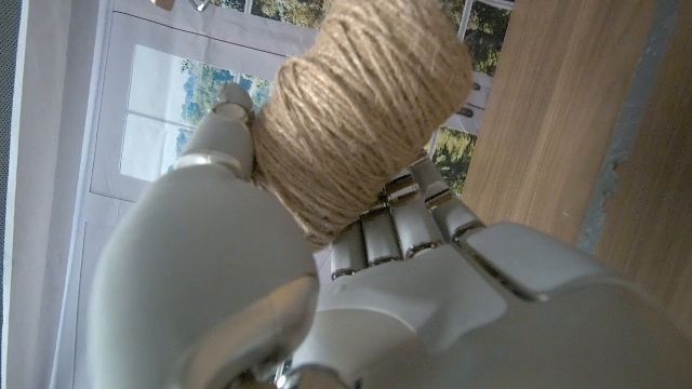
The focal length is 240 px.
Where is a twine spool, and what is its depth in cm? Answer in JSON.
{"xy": [375, 86], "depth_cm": 8.2}
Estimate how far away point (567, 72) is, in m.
0.28
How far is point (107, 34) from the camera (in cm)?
46.4
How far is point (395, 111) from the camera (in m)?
0.09
